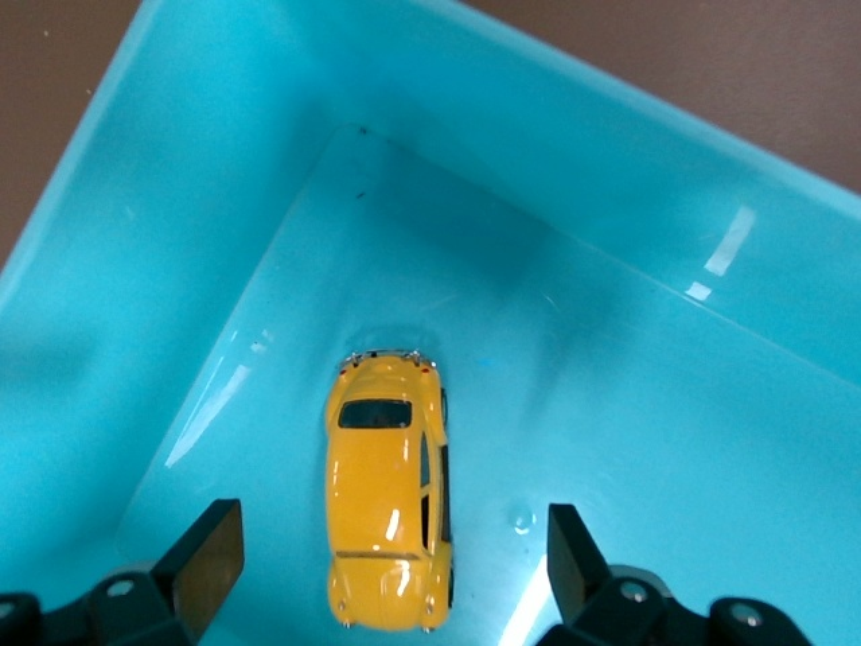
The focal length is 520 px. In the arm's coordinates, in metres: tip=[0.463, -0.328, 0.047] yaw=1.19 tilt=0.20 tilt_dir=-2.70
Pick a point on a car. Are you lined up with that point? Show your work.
Car: pixel (389, 499)
Where the gripper would land: (411, 494)
Offset right in the picture ≈ -0.008 m
Offset up in the picture ≈ -0.002 m
Picture right, in the arm's axes = (cos(yaw), sin(yaw)) = (cos(1.19), sin(1.19)) = (0.372, 0.928)
Picture up, in the arm's axes = (-sin(yaw), cos(yaw)) = (-0.928, 0.372)
Move = offset right · picture right + offset up · picture up = -0.008 · (0.372, 0.928) + (-0.002) · (-0.928, 0.372) = (-0.001, -0.008) m
New position = tip + move = (0.463, -0.328) + (-0.001, -0.008) = (0.462, -0.336) m
Length of the move = √((-0.001)² + (-0.008)²) = 0.008 m
Lined up (within 0.02 m)? 0.008 < 0.02, so yes
